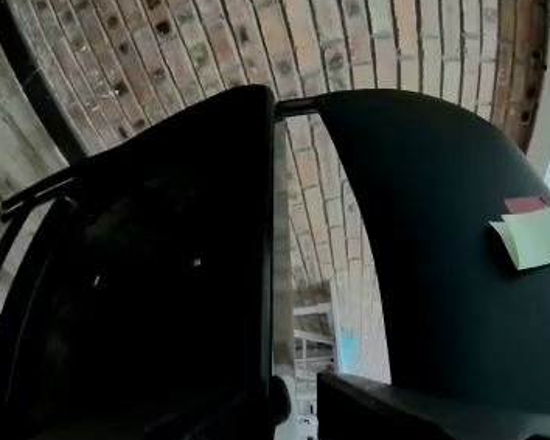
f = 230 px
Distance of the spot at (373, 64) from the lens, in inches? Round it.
19 inches
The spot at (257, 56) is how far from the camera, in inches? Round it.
19 inches
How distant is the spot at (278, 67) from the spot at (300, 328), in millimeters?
894 millimeters
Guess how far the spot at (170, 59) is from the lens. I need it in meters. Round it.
0.49 meters
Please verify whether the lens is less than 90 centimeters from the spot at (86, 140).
yes
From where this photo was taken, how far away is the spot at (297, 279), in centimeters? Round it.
96 centimeters
